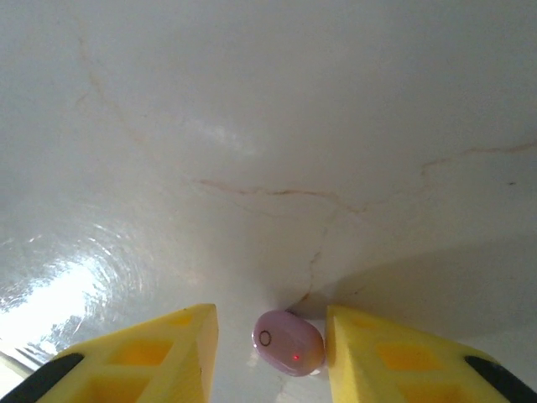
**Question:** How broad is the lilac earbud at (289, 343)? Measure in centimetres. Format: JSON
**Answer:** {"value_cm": 2}

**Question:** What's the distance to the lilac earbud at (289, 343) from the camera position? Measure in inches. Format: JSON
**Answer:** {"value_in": 4}

